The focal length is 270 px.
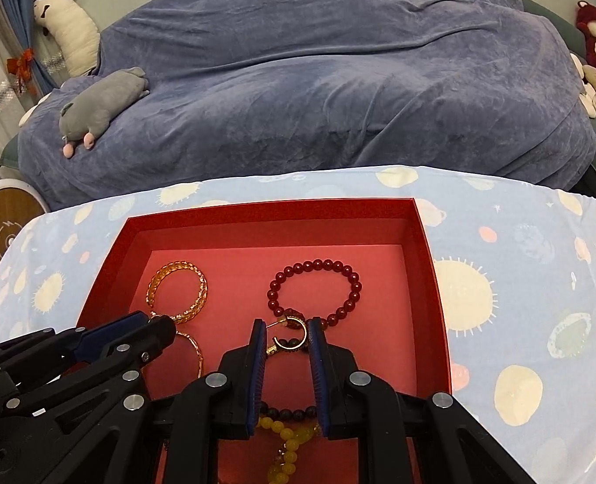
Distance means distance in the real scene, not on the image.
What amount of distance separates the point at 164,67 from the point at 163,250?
114.8 cm

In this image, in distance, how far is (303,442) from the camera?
12.6cm

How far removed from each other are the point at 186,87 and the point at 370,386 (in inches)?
43.02

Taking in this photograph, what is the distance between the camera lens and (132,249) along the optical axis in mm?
219

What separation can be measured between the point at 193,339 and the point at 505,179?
1.223 feet

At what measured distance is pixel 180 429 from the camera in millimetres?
51

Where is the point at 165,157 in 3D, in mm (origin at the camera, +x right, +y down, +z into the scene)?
(-383, -254, 702)

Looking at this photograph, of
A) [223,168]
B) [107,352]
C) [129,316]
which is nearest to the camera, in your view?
[107,352]

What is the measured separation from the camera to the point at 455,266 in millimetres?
193

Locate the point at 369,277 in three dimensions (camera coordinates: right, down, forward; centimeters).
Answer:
(5.3, 2.6, 19.7)

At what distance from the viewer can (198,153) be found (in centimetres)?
69.2

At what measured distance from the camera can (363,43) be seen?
2.502 ft

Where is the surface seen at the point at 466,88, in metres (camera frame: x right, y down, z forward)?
(0.466, -0.433, 0.554)

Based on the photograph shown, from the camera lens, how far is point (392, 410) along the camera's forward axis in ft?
0.199

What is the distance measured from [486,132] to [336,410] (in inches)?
30.74

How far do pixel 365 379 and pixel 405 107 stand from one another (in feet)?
2.203

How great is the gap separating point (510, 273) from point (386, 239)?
11.8 centimetres

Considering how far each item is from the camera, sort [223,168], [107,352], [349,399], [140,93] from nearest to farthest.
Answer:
[349,399] → [107,352] → [223,168] → [140,93]

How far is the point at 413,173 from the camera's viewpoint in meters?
0.269

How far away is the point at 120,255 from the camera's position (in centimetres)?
20.3

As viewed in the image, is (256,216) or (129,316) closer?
(129,316)

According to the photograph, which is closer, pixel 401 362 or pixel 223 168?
pixel 401 362

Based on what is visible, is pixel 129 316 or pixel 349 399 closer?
pixel 349 399
